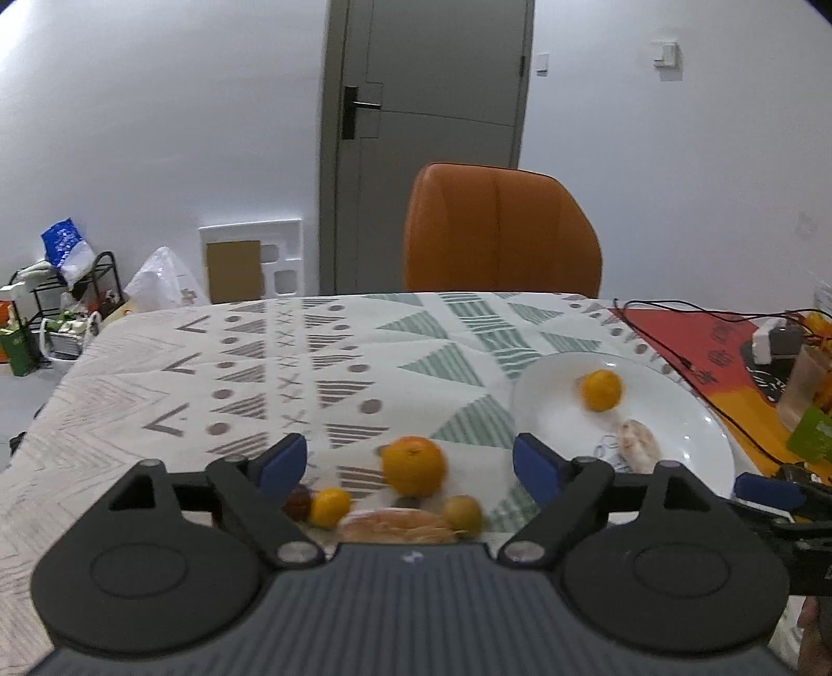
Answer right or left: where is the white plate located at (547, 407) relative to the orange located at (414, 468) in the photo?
right

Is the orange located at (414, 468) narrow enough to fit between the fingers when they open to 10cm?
Yes

